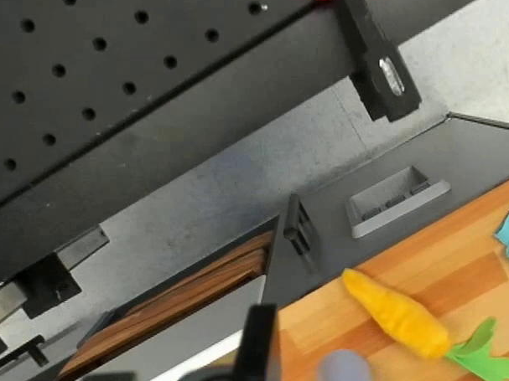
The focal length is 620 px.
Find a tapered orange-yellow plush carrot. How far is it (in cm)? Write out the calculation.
Position in the image: (398, 312)
Edges: (341, 278), (449, 349)
Span in pixels = √((449 − 341)² + (349 − 278)²) = 129 px
Physical span ≈ 10.8 cm
Distance = focal length × physical span ÷ span in pixels = 620 × 10.8 ÷ 129 = 51.9 cm
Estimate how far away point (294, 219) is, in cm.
71.3
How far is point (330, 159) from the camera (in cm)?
107.1
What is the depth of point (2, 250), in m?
0.350
